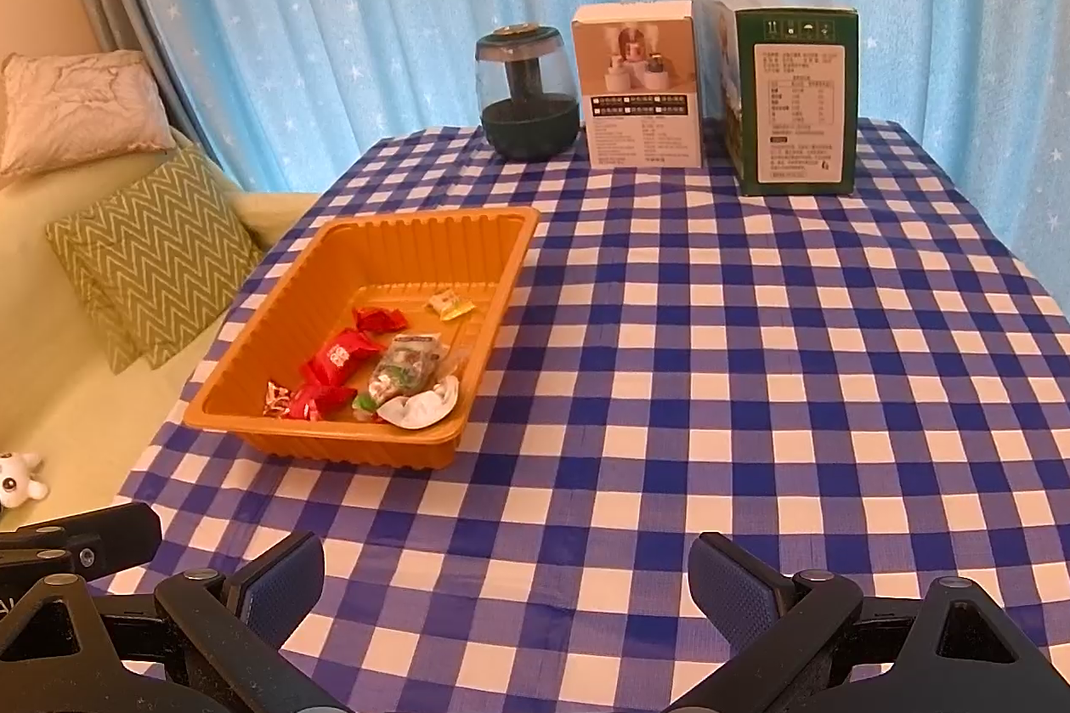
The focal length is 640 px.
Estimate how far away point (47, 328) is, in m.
1.137
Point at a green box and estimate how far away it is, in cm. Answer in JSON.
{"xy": [779, 47], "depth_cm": 50.4}
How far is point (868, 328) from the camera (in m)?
0.450
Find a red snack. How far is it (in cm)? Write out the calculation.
Pixel: (369, 319)
Opposite edges: (353, 319), (405, 319)
Size in pixels = 405 - 353 = 52 px
Physical size ~ 4.6 cm
Distance from the camera = focal length * physical size / size in pixels = 640 * 4.6 / 52 = 56.6 cm
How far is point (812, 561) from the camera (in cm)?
32.4
